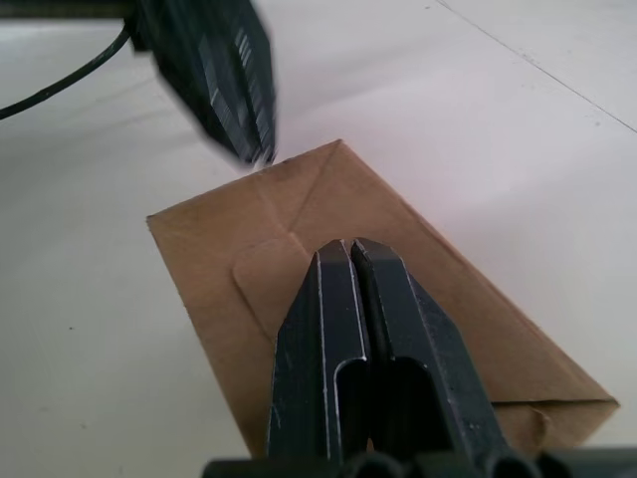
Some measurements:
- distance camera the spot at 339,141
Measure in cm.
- Roughly 13.3cm.
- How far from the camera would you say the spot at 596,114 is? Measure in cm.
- Roughly 23.5cm.
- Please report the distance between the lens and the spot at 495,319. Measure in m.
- Roughly 0.093m.
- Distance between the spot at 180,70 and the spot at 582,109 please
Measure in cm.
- Roughly 24.3cm.
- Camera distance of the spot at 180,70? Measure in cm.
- Roughly 10.5cm.
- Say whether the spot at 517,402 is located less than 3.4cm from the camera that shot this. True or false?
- False.
